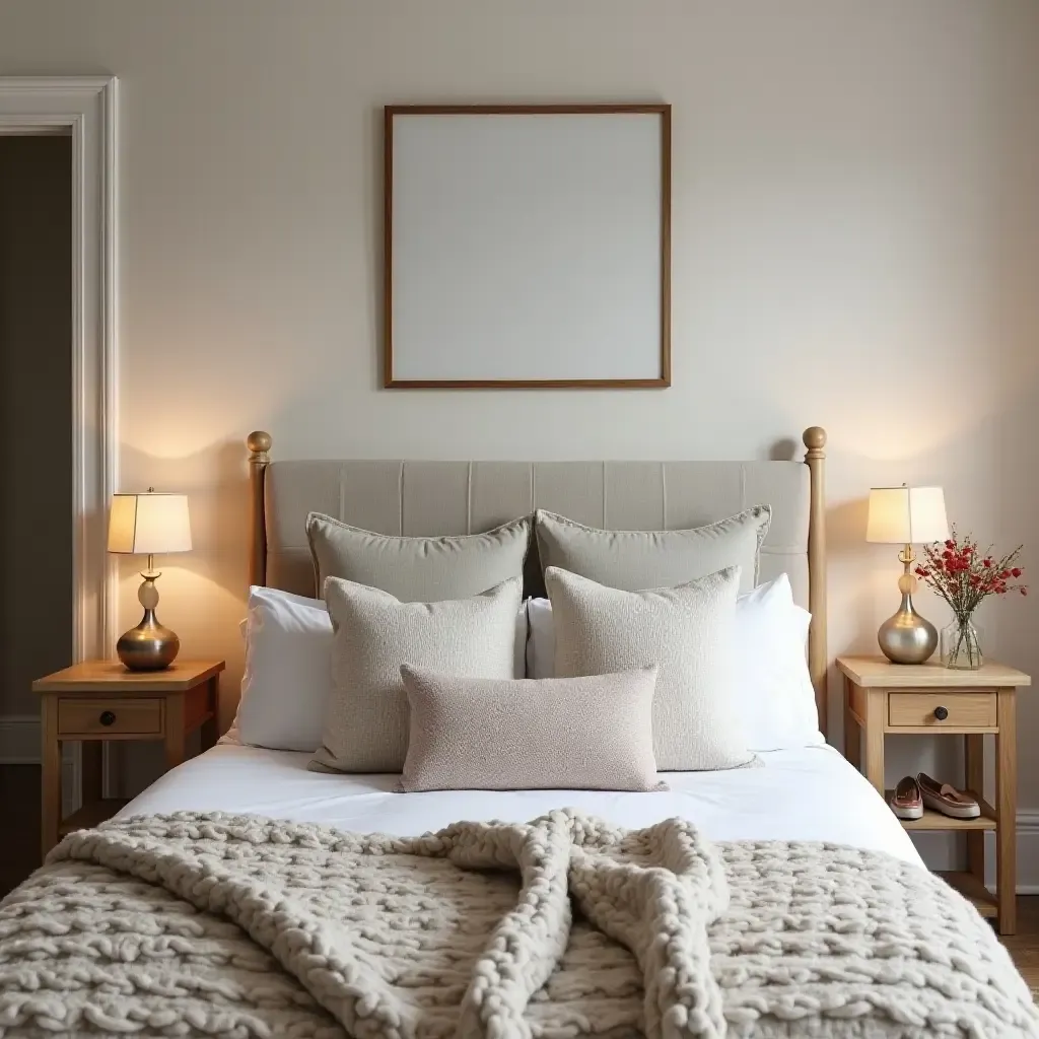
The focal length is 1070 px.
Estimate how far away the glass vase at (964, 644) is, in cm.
295.5
